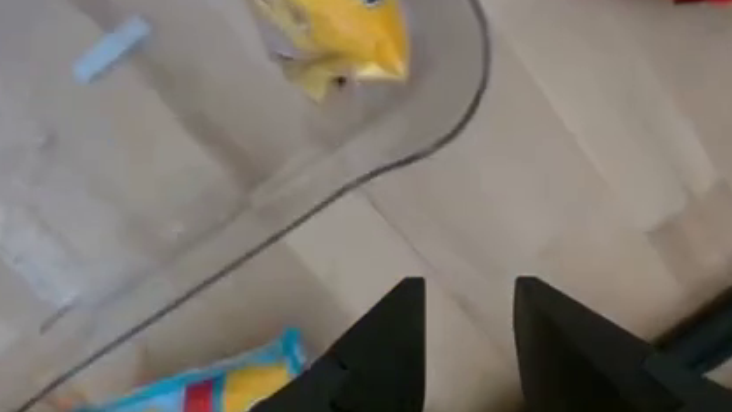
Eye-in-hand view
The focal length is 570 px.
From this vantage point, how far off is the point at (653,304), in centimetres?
28.2 cm
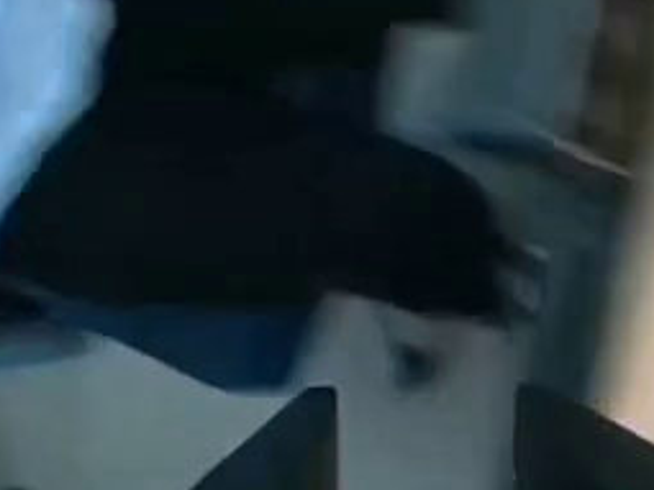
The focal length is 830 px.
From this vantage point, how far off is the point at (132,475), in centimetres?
153.1 cm
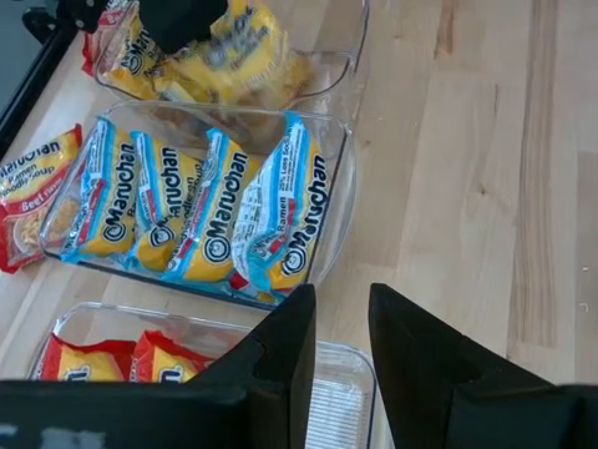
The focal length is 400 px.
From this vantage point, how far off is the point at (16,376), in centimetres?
39.9 cm
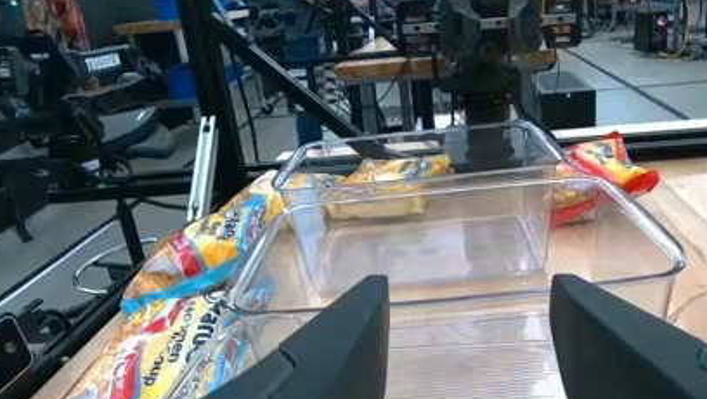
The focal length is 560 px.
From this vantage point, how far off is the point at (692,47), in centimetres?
445.9 cm
